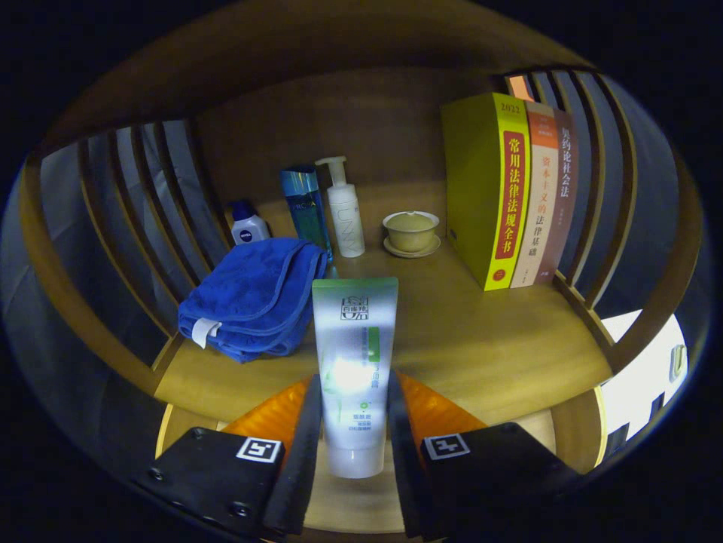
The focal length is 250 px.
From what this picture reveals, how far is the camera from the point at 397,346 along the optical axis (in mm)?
243

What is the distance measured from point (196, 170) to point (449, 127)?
39.1 cm

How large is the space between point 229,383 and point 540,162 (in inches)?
16.91

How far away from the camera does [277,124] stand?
29.4cm

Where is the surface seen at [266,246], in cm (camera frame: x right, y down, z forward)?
(-12.4, -3.9, 30.3)

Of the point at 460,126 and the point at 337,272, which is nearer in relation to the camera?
the point at 460,126

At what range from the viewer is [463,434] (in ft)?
0.203

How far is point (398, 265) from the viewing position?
37.2cm

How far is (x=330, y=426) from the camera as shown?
0.354 feet

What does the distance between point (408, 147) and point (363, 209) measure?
0.451 feet

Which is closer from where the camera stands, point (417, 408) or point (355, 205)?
point (417, 408)

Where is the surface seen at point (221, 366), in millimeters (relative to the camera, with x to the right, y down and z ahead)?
(-165, 126, 237)

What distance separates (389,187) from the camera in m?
0.368

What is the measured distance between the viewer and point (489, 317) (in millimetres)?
254

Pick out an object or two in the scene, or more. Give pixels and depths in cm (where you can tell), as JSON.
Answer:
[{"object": "blue bottle", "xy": [305, 207], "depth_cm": 33.1}, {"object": "green top band", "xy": [355, 283]}, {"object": "small white-and-blue bottle", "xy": [248, 225], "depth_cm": 36.5}, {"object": "saucer", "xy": [412, 255], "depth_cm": 36.4}, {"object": "white pump bottle", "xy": [344, 211], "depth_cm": 35.5}, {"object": "folded blue towel", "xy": [254, 298], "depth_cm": 24.0}]

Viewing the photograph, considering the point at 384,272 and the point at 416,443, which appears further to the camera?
the point at 384,272

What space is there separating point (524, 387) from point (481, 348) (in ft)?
0.223

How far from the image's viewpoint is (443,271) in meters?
0.343
